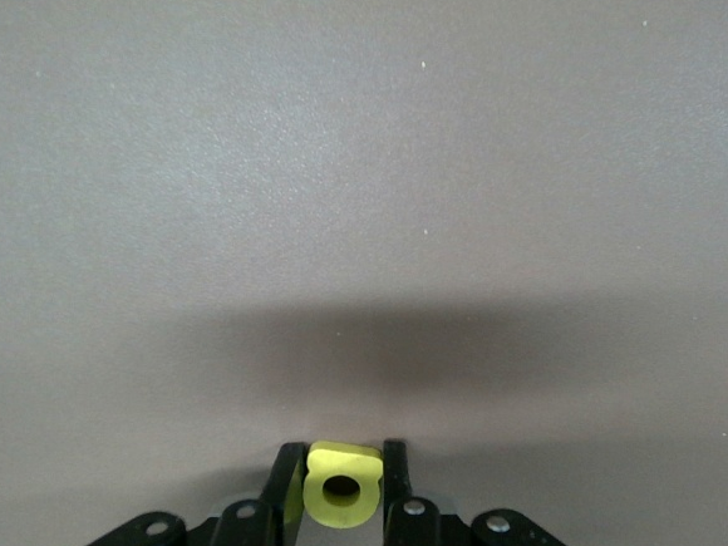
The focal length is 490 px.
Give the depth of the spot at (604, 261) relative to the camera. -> Roughly 0.16 meters.
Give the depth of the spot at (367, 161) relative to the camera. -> Roughly 0.15 meters.
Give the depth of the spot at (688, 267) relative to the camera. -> Roughly 0.16 meters.
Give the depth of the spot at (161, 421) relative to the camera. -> Roughly 0.15 meters.
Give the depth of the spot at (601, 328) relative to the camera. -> Roughly 0.16 meters.
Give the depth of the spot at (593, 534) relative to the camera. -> Roughly 0.16 meters.
